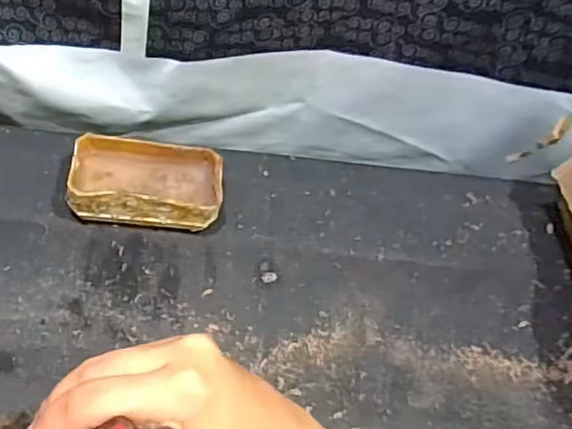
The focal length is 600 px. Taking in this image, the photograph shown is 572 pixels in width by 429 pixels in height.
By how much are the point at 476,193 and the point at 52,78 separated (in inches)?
18.17

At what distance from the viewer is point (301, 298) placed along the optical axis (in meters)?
0.530

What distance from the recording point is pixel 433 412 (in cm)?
50.4

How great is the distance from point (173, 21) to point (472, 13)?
12.29 inches

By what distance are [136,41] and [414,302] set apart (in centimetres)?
38.9

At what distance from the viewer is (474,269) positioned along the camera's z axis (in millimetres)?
574

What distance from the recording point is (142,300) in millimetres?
491

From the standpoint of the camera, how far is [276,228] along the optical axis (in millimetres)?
535

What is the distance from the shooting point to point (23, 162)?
495 millimetres

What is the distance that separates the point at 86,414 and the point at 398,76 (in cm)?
65.0

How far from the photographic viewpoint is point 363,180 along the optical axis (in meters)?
0.590

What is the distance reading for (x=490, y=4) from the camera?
2.257 feet

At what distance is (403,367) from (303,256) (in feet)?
0.396

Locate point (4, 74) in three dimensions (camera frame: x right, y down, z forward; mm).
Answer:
(-328, -165, 637)

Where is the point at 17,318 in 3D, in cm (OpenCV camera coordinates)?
(-22.3, 8.7, 45.7)

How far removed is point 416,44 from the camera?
2.389 feet

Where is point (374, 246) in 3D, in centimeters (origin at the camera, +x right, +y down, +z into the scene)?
(6.7, 2.7, 55.7)
